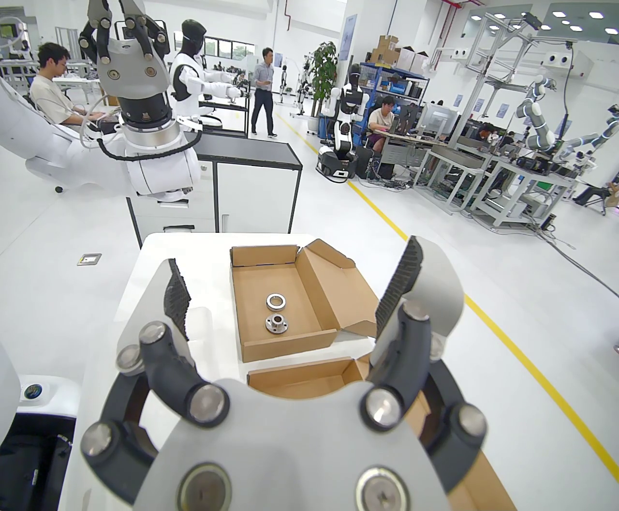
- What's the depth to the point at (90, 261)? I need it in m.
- The point at (90, 261) sits about 1.65 m away.
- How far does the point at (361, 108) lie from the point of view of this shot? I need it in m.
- Estimated at 3.51 m.
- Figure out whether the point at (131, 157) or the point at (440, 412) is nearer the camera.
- the point at (440, 412)
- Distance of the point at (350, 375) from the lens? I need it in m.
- Its depth is about 0.47 m.
